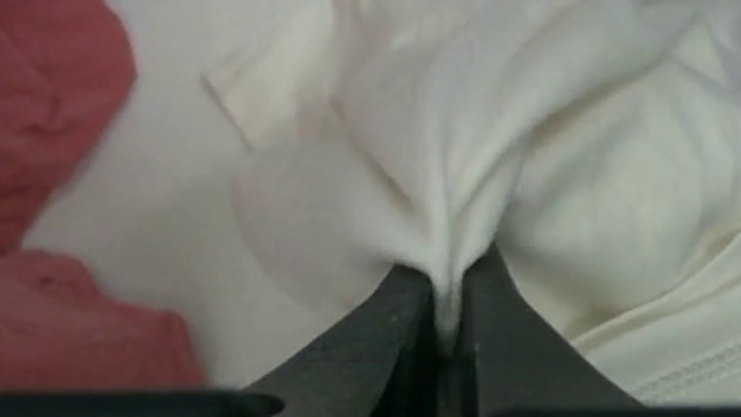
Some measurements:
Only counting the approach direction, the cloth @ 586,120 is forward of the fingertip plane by 1.2in.
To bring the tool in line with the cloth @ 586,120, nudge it right.
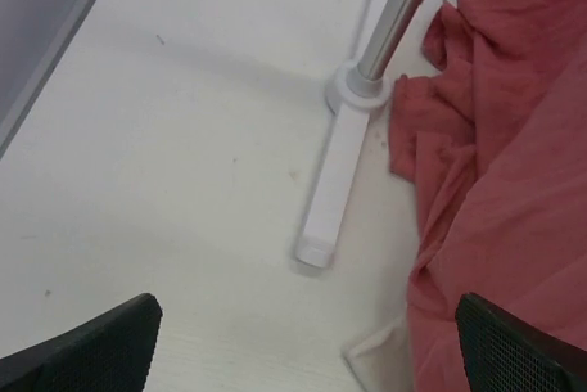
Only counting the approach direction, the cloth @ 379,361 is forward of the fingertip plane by 4.7in.
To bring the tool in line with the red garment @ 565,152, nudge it right.
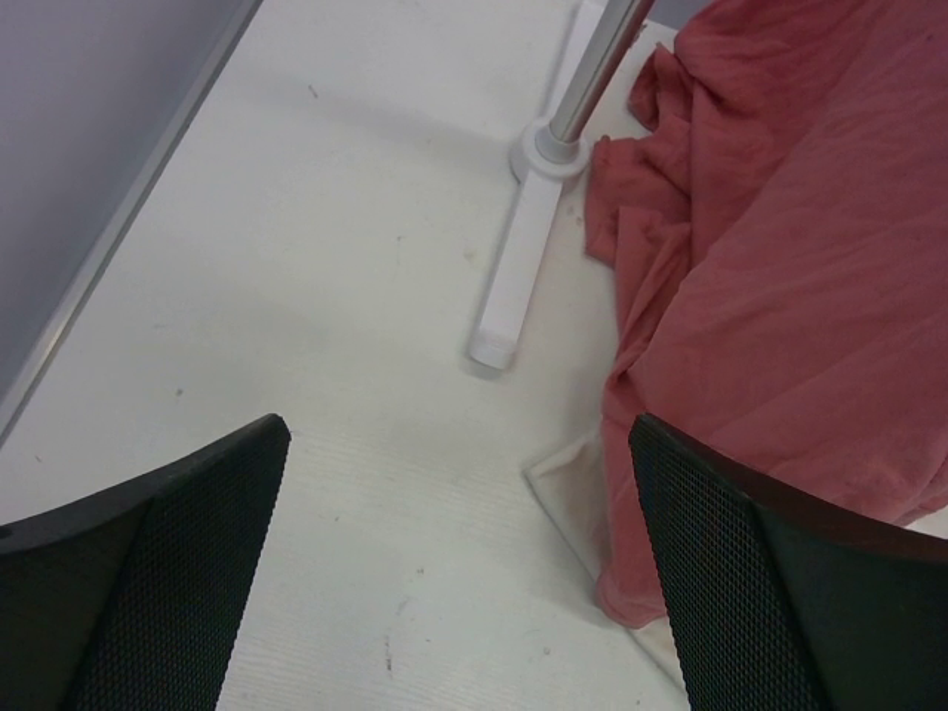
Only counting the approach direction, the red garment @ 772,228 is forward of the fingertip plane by 6.9in.
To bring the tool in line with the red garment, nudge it right.
